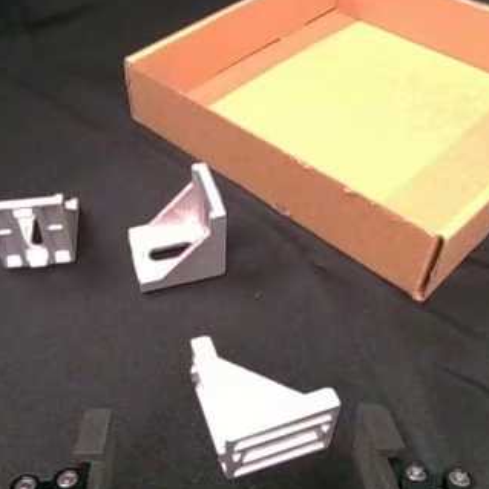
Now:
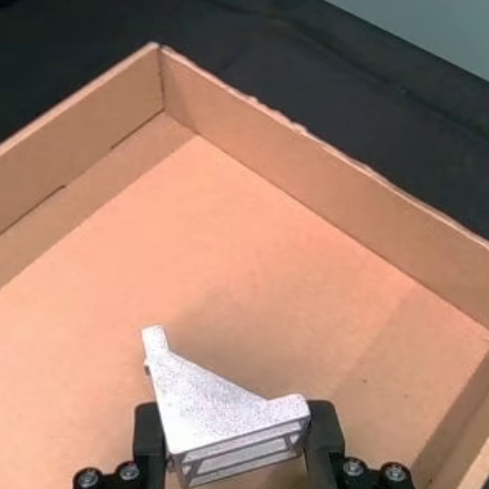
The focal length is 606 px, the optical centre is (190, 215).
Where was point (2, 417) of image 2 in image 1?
[268, 130]
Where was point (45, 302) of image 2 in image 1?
[280, 87]
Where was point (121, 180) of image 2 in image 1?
[314, 39]
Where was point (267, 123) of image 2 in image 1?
out of view
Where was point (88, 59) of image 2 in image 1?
out of view
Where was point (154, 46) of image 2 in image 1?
out of view
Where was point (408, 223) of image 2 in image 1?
out of view
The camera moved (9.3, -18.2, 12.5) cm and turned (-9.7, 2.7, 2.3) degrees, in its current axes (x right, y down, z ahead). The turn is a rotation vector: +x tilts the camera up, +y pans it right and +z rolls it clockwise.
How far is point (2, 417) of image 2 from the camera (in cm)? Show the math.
In image 1: (268, 130)
Lens distortion: small
Corrected for the turn = (268, 130) rotated by (9.7, -2.7, -2.3) degrees = (236, 20)
Shift in y = 20 - 417 = -397 px
Pixels from centre = 20 - 215 = -195 px
Depth = (focal length * move down - pixels from centre * move ahead) / shift = (606 * (-18.2) - (-195) * 12.5) / (-397) = (-11029.2 - (-2437.5)) / (-397) = -8591.7 / (-397) = 21.6 cm
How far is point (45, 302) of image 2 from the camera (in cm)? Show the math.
In image 1: (280, 87)
Lens distortion: small
Corrected for the turn = (280, 87) rotated by (9.7, -2.7, -2.3) degrees = (247, -27)
Shift in y = -27 - 302 = -329 px
Pixels from centre = -27 - 215 = -242 px
Depth = (focal length * move down - pixels from centre * move ahead) / shift = (606 * (-18.2) - (-242) * 12.5) / (-329) = (-11029.2 - (-3025)) / (-329) = -8004.2 / (-329) = 24.3 cm
